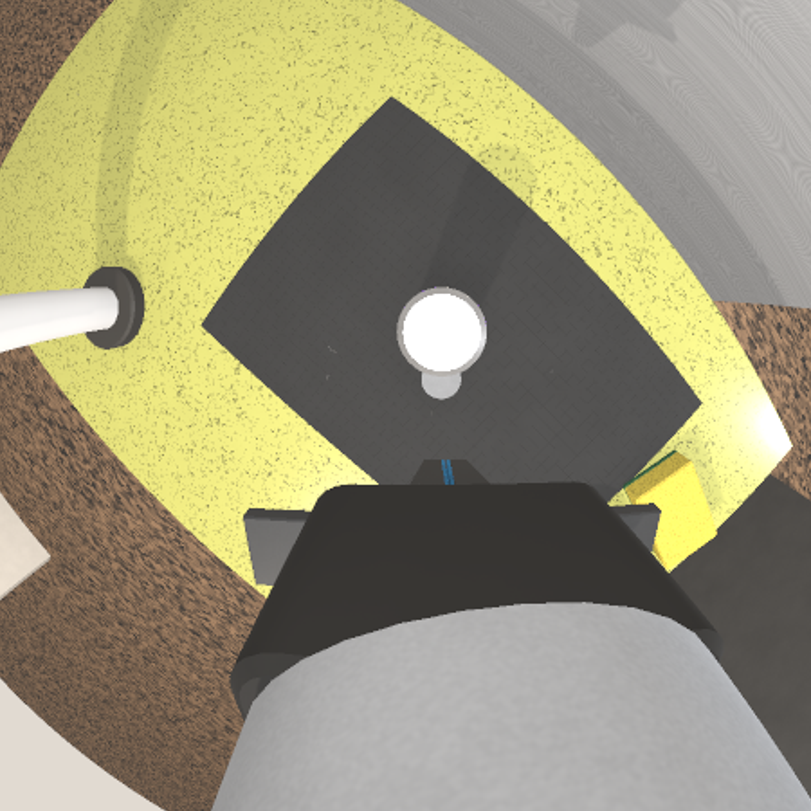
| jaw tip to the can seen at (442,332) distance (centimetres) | 10.3 |
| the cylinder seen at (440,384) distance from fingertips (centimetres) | 20.5 |
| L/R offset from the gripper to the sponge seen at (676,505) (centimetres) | right by 24.6 |
